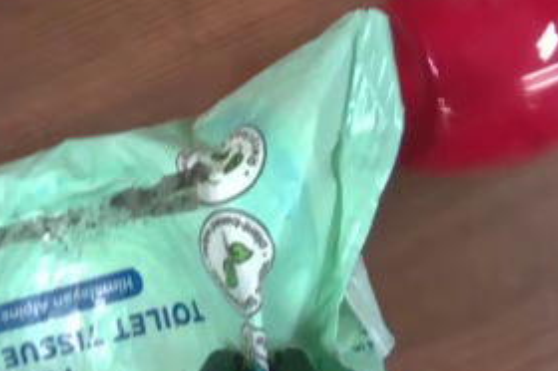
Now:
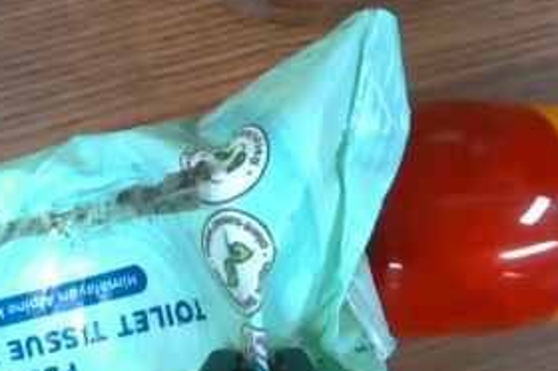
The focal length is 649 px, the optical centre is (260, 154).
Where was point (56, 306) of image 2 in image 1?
moved
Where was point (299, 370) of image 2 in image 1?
on the gripper
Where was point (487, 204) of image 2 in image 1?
[514, 39]
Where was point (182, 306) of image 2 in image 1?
moved
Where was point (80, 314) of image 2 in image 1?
moved
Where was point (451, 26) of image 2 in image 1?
out of view
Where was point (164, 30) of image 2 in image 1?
out of view
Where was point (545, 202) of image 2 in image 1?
out of view
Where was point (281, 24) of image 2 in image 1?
out of view
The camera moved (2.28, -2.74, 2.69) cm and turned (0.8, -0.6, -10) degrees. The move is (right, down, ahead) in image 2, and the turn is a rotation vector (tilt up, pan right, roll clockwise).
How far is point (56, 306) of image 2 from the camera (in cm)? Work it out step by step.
Same point in image 1: it moved, so can't triangulate
Depth ~ 11.7 cm
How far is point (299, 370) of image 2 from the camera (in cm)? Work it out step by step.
Same point in image 1: it moves with the camera, so can't triangulate
Depth ~ 8.3 cm
